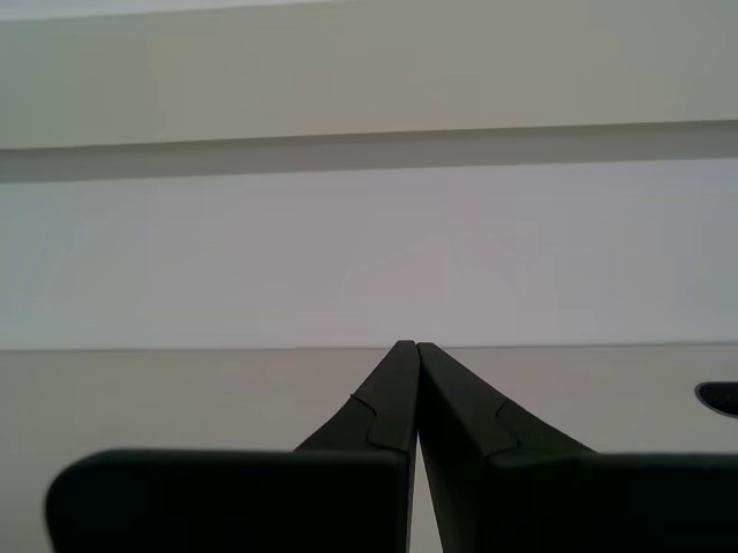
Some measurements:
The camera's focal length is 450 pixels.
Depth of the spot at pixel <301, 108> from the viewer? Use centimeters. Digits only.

44.6

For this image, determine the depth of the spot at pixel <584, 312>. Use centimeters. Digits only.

56.9

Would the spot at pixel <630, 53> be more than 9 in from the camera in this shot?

Yes

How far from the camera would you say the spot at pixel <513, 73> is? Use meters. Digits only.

0.420

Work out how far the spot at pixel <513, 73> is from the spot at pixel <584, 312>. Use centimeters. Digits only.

31.3

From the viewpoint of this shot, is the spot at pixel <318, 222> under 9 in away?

No

